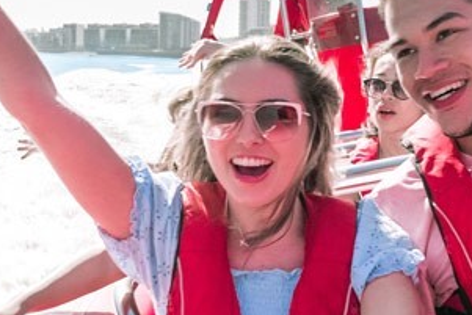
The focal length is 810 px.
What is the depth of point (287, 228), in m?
1.256
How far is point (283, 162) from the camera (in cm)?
122.4
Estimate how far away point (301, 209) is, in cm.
129.2
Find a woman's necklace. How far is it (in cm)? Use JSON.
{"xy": [267, 240], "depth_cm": 124.1}
